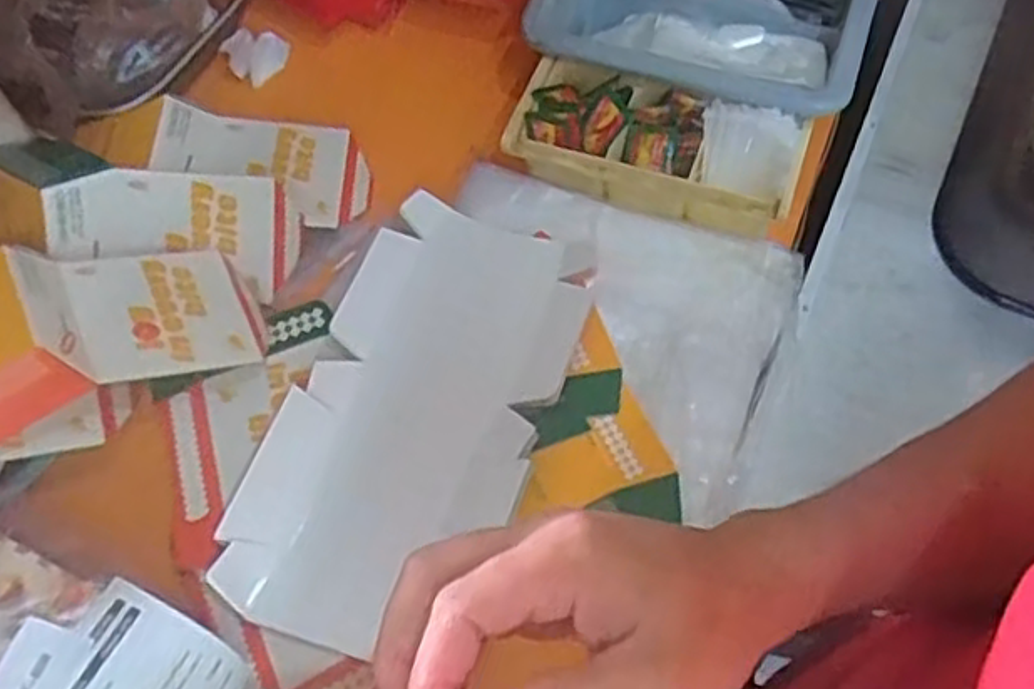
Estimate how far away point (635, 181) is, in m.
0.778
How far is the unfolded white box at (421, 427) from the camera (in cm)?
68.3
